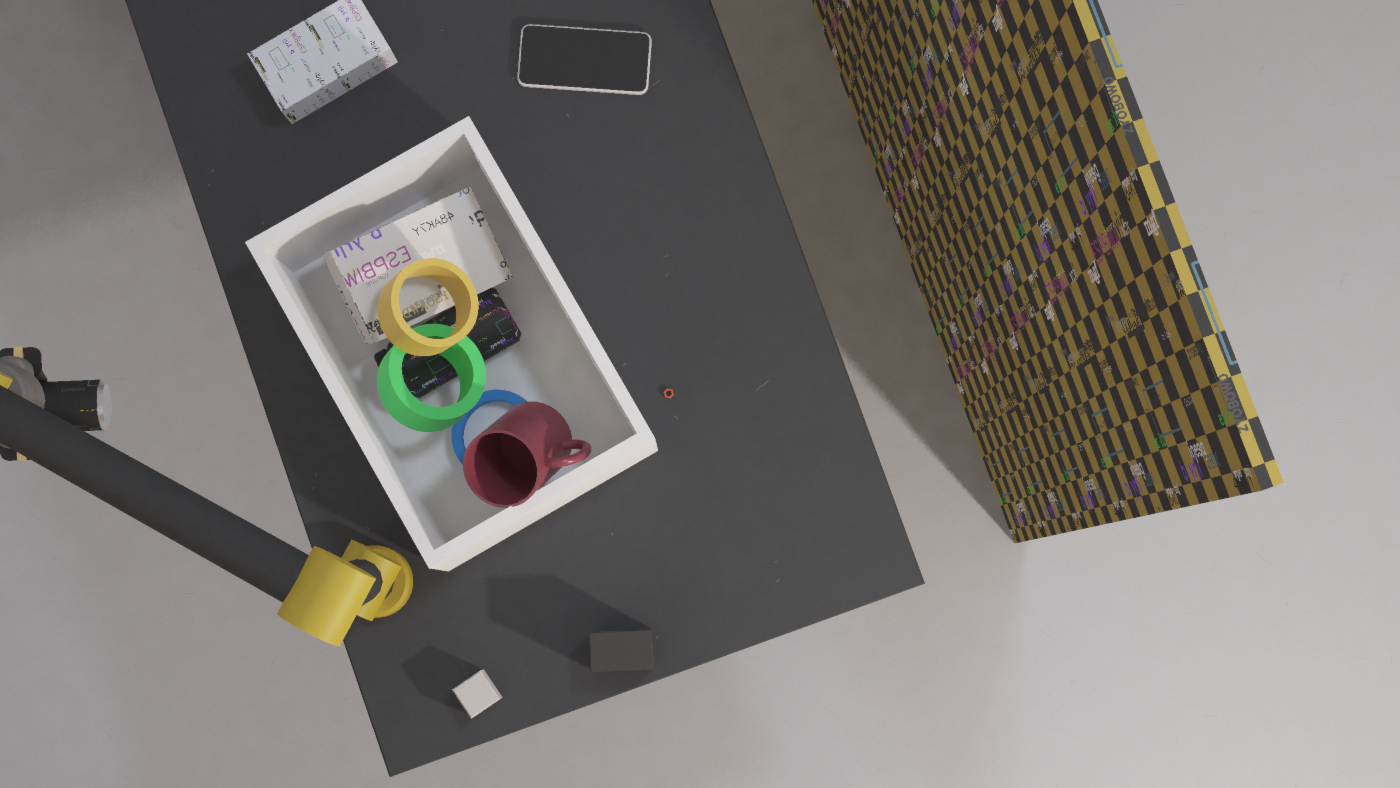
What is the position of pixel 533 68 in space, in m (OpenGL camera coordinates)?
(-0.183, 0.357, -2.371)

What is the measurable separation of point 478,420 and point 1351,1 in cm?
167.6

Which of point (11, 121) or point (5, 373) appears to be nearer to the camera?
point (5, 373)

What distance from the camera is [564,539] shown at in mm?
2328

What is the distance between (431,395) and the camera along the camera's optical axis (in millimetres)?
2340

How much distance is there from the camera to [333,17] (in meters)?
2.322

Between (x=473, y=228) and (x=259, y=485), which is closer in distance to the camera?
(x=473, y=228)

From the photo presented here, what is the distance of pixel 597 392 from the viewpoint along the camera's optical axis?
2.341 metres

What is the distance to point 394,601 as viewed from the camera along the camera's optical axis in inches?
90.01

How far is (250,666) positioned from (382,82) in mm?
1142

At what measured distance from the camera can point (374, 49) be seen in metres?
2.318

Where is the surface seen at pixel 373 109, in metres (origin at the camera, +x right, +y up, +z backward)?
(-0.359, 0.313, -2.375)

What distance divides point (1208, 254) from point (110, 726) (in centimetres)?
177.5

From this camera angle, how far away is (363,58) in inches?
91.23

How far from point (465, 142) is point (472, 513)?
0.399 m

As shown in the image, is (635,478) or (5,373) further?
(635,478)

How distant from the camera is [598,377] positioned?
2.342 metres
